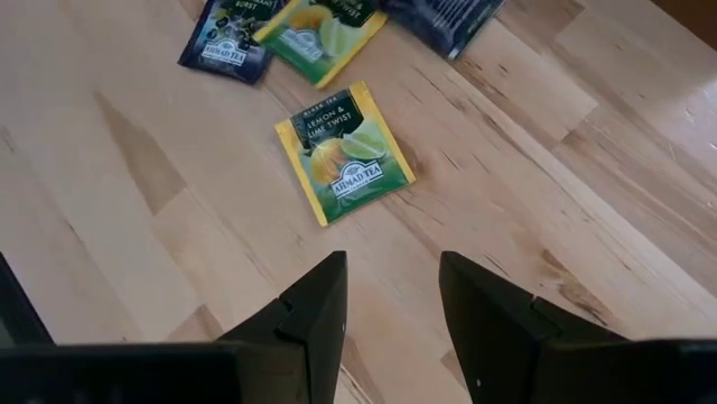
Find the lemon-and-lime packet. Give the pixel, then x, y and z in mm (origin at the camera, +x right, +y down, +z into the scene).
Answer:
(344, 154), at (-13, -30, 230)

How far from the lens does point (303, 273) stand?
0.22 metres

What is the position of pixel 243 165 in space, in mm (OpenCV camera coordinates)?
(-81, -25, 243)

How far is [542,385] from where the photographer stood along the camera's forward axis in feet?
0.19

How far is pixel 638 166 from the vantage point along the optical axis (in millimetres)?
210

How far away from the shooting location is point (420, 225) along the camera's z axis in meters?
0.22

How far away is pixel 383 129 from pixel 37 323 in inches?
10.30

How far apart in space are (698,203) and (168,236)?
320mm

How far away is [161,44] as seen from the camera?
27.1 centimetres

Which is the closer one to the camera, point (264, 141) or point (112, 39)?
point (264, 141)

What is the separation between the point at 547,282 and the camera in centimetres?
20.5

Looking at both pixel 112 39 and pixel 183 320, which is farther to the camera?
pixel 112 39

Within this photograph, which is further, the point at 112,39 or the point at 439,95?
the point at 112,39

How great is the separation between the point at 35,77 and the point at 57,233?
12.9cm

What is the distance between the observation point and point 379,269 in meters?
0.22

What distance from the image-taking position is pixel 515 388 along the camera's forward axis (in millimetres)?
64

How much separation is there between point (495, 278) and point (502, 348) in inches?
0.76

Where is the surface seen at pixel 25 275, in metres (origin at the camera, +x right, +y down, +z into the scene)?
(-0.233, 0.050, 0.248)
